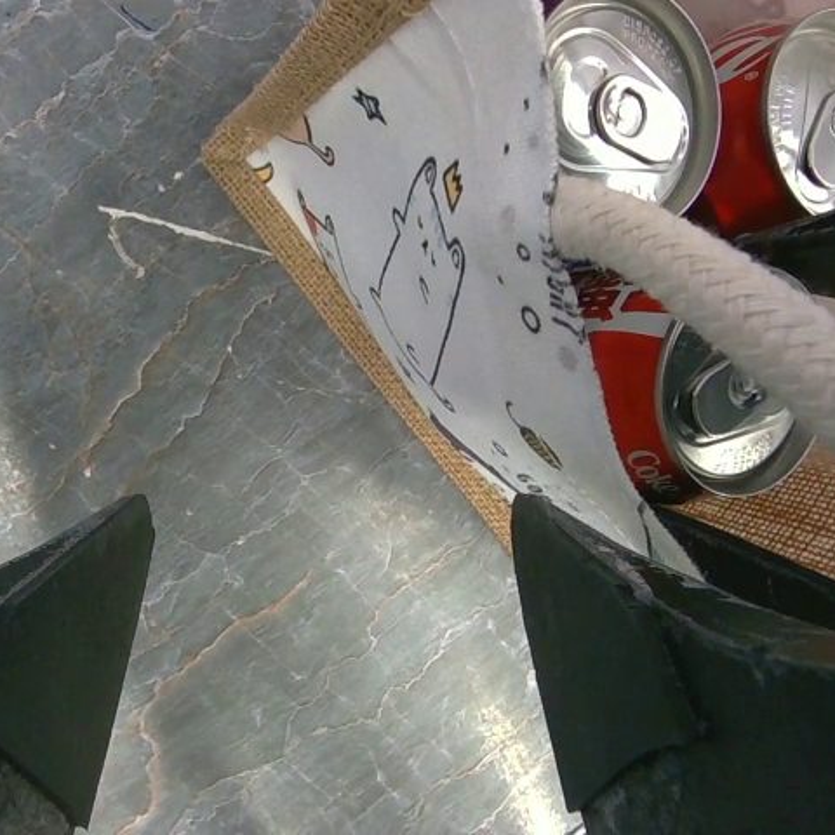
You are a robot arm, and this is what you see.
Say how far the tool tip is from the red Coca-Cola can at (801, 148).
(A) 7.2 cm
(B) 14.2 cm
(B)
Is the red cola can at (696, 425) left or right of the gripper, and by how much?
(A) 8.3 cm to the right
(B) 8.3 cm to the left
(A)
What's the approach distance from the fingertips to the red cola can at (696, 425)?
1.4 cm
